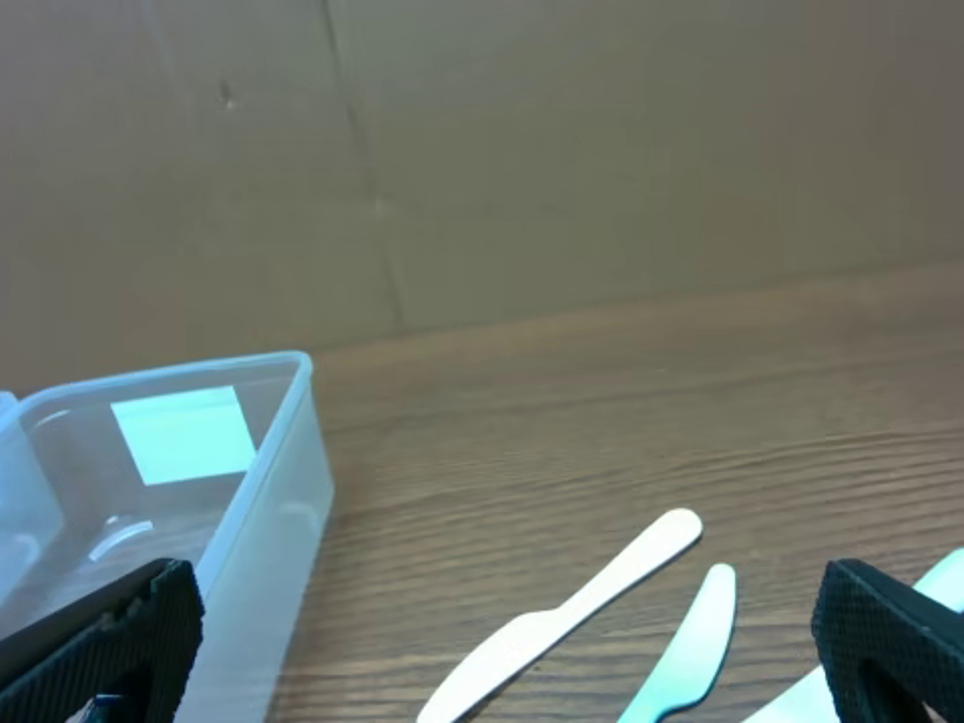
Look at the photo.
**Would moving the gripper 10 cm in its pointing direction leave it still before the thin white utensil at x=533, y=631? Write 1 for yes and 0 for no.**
1

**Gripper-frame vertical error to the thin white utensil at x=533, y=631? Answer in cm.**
down 17.4

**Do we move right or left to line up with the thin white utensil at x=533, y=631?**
right

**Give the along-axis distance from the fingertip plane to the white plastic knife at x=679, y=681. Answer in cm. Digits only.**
12.1

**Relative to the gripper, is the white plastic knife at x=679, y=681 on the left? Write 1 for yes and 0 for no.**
0

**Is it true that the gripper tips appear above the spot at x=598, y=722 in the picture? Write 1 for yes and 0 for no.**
1

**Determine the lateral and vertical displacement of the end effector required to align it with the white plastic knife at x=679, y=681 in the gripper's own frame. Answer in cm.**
right 7.6 and down 16.6

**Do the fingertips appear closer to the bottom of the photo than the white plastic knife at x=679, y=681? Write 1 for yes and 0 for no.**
0

